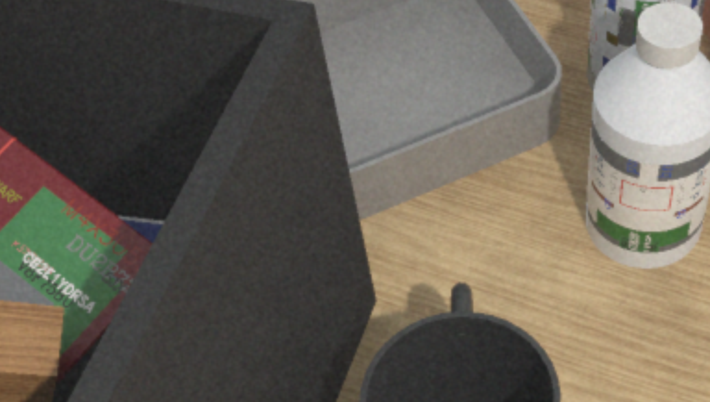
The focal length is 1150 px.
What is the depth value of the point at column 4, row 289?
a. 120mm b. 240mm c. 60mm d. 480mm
d
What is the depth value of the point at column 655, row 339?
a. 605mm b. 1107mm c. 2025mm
a
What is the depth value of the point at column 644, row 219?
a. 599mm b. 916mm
a
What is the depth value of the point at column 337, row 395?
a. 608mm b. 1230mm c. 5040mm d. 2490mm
a
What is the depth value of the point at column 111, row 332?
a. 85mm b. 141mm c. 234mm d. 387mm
d
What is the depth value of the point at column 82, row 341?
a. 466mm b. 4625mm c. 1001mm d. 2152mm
a
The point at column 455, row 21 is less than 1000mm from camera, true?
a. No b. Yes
b
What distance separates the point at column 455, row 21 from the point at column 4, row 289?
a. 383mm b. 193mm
a
